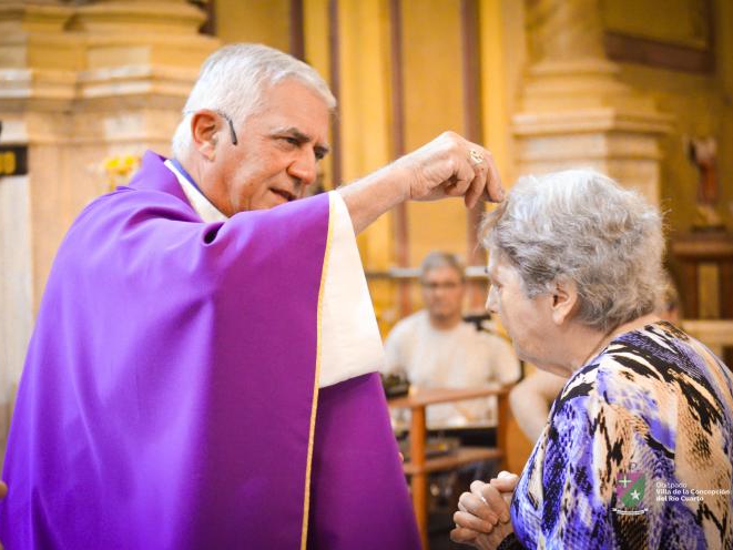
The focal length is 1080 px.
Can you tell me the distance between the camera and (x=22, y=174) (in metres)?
5.54

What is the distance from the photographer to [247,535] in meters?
1.83

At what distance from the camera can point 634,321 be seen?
2.02 metres

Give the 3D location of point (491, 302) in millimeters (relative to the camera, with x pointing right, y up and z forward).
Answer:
(253, -55, 2182)

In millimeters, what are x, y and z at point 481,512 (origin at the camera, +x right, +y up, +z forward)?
(232, -479, 2176)

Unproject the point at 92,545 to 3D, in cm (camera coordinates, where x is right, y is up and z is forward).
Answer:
(-49, -49, 195)

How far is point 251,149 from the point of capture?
7.43 ft

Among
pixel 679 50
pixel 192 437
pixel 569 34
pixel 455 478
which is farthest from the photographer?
pixel 679 50

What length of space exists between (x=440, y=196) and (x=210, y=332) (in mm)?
537

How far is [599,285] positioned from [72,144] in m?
4.29

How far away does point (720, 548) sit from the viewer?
1.81 meters

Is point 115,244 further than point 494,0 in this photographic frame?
No

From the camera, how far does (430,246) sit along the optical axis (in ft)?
26.9

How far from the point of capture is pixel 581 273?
2.00 m

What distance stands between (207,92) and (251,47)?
13 centimetres

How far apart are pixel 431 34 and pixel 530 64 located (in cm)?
78

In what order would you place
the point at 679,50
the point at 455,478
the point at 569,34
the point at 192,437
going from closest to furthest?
the point at 192,437
the point at 455,478
the point at 569,34
the point at 679,50

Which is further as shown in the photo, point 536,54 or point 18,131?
point 536,54

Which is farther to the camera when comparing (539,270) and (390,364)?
(390,364)

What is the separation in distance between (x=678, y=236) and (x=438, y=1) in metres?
2.75

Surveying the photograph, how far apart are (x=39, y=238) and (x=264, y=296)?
158 inches

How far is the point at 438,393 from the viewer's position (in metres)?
5.45

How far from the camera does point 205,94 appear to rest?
230cm
